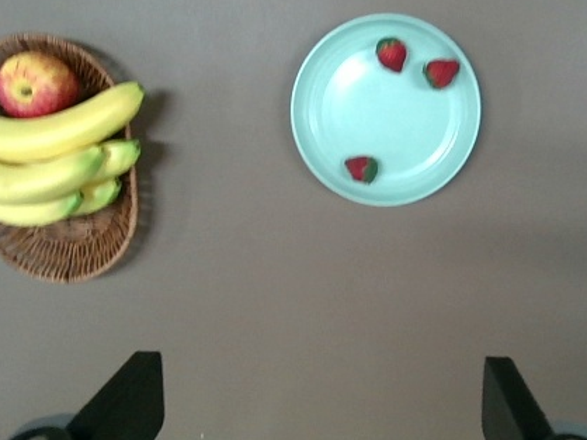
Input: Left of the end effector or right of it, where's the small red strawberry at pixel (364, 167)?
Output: Looks like right.
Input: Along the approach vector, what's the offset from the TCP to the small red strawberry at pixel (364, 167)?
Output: 42.5 centimetres along the approach axis.
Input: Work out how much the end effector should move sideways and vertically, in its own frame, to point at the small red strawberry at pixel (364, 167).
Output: You'd move 1.6 centimetres right and 4.0 centimetres up.
